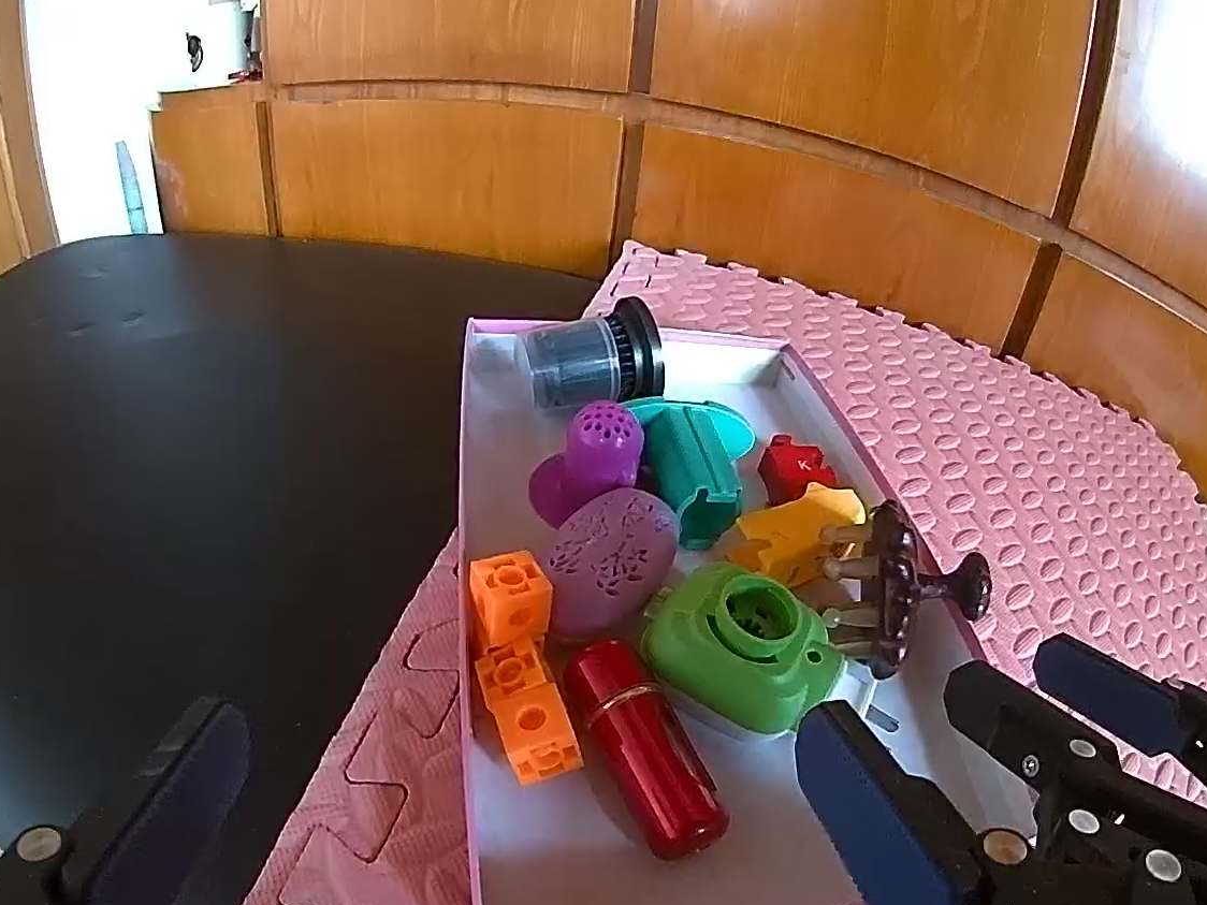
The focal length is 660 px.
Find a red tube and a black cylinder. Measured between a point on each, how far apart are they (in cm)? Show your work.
Red tube: pixel (644, 763), depth ≈ 17.3 cm
Black cylinder: pixel (596, 355), depth ≈ 30.0 cm
Gap in the image plane ≈ 14.2 cm
Depth gap = 30.0 − 17.3 = 12.7 cm
Straight-line distance = √(gap in the image plane² + depth gap²) = √(14.2² + 12.7²) = 19.1 cm
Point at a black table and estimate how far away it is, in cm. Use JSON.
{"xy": [118, 457], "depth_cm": 34.3}
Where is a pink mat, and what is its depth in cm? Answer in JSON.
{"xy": [1063, 468], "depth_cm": 35.1}
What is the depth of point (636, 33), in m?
0.424
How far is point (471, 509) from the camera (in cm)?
27.3
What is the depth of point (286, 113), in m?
0.558
